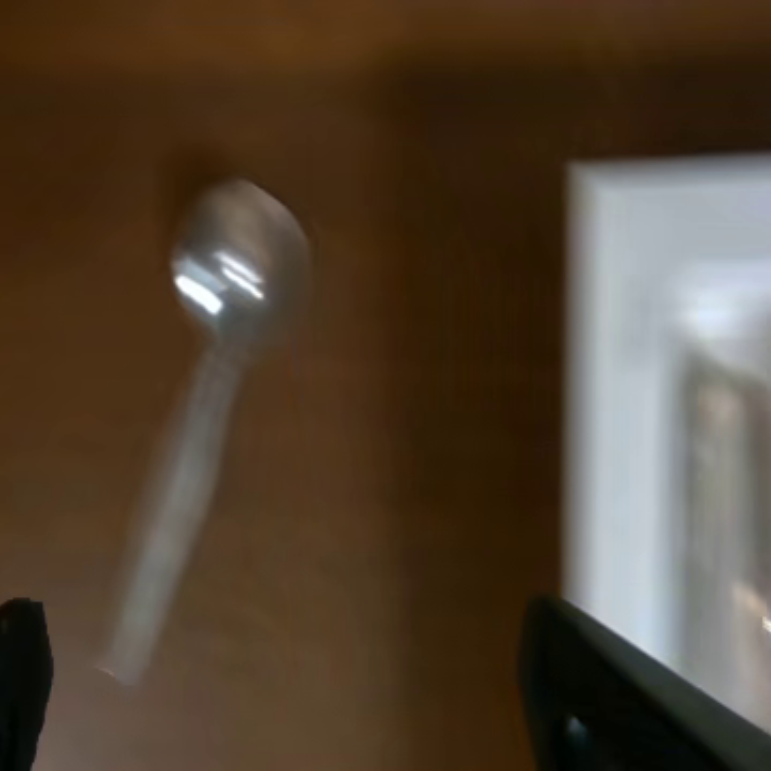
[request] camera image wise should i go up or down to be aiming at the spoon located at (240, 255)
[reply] Up
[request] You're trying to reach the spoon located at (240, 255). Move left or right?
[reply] Left
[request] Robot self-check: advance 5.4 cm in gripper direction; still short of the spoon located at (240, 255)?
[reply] Yep
